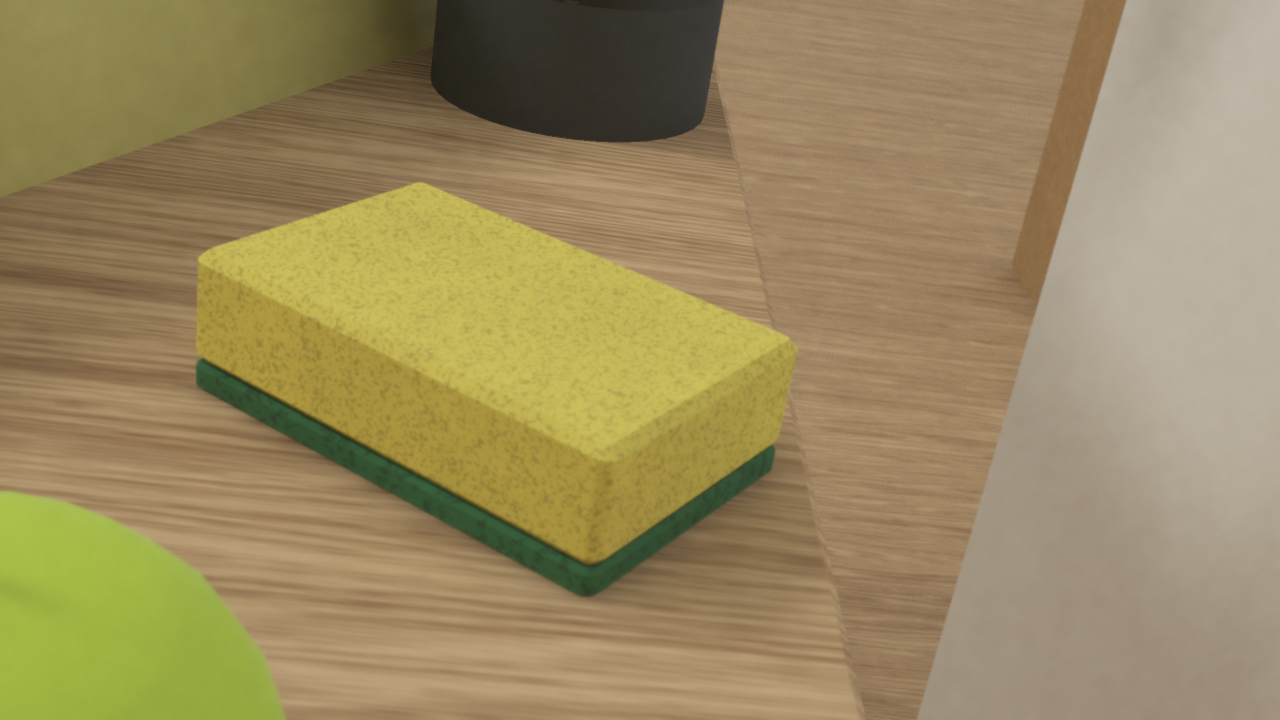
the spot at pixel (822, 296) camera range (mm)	2226
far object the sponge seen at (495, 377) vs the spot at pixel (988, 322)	spot at pixel (988, 322)
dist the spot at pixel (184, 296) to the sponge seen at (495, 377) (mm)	105
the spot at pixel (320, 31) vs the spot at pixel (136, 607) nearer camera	spot at pixel (136, 607)
